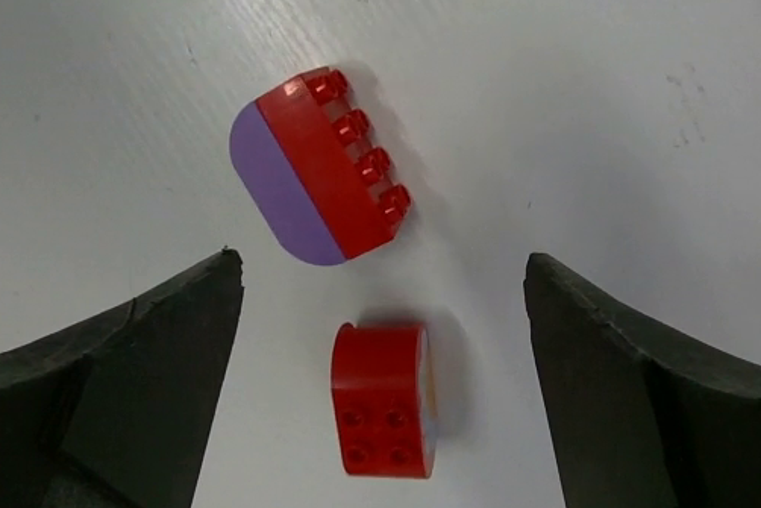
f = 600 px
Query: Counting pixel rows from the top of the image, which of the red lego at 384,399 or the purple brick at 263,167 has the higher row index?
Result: the red lego
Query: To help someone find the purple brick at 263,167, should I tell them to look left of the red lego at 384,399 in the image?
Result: yes
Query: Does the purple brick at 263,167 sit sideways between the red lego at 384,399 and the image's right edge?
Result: no
